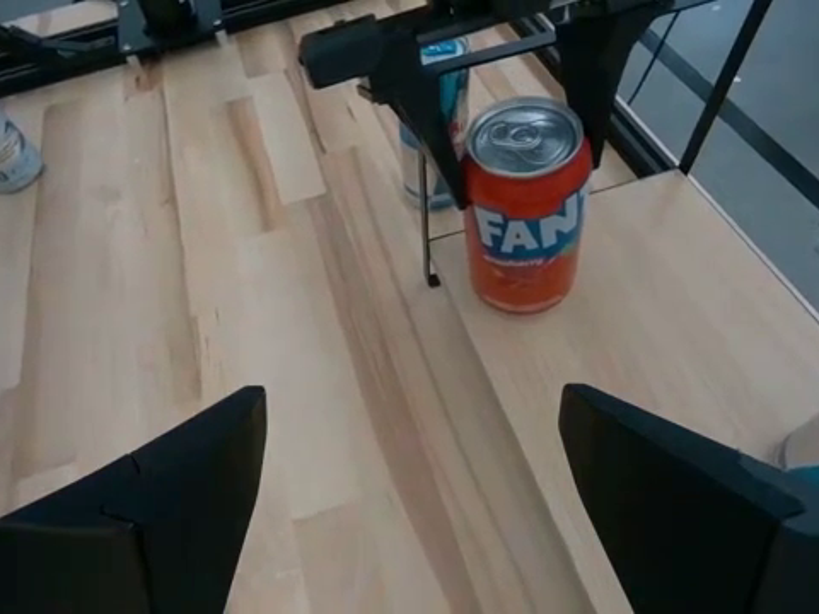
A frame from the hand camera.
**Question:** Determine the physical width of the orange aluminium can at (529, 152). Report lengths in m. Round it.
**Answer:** Approximately 0.06 metres.

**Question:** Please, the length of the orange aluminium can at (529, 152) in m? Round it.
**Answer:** Roughly 0.12 metres at its longest.

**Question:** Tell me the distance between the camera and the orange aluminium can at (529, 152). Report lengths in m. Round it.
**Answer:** Estimated at 0.26 metres.

